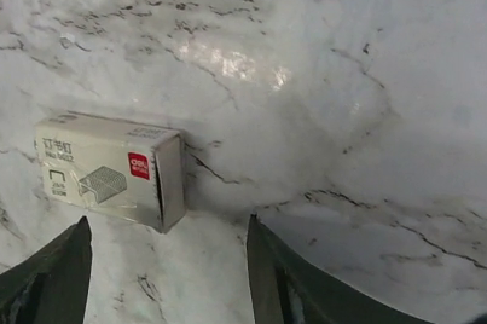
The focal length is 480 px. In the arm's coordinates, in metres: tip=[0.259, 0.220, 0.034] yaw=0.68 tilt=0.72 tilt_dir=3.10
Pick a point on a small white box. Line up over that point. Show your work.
Small white box: pixel (110, 167)
Where the gripper would land: (201, 207)
Offset right in the image ≈ -0.025 m
Offset up in the image ≈ 0.015 m
Image right, in the arm's axes = (cos(yaw), sin(yaw)) = (cos(0.68), sin(0.68)) = (0.778, 0.629)
Image up, in the arm's axes = (-sin(yaw), cos(yaw)) = (-0.629, 0.778)
Move = offset right × image right + offset up × image up = -0.025 × (0.778, 0.629) + 0.015 × (-0.629, 0.778) = (-0.029, -0.004) m
Goal = tip + move = (0.259, 0.220) + (-0.029, -0.004) = (0.230, 0.216) m
Length of the move = √((-0.029)² + (-0.004)²) = 0.029 m
Lined up already (within 0.02 m)? 0.029 ≥ 0.02, so no
